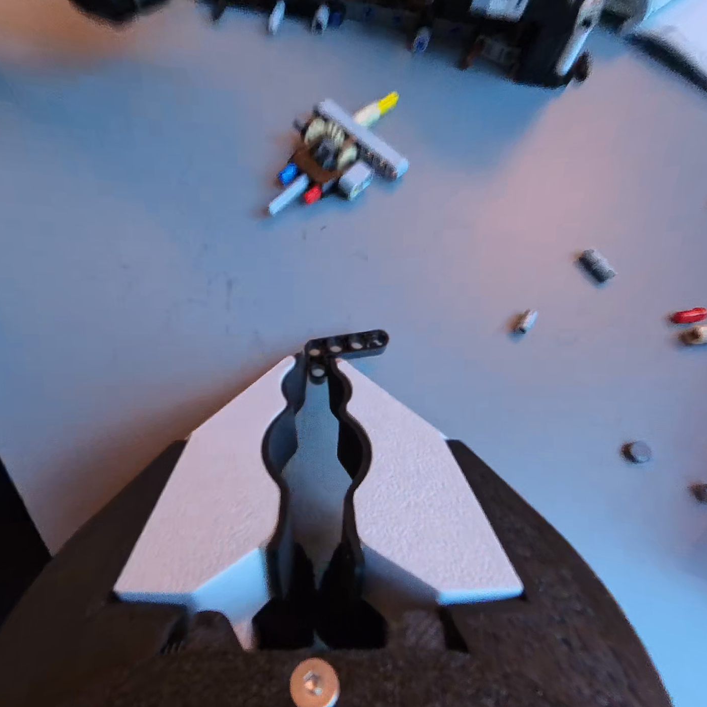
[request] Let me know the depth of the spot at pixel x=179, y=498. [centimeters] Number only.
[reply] 7.5
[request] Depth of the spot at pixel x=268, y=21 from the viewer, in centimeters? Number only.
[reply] 24.1
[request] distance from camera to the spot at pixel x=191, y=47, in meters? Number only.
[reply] 0.239
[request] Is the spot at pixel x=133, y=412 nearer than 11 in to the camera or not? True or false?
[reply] true
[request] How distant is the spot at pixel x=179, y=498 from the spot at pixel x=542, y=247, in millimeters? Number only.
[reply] 186
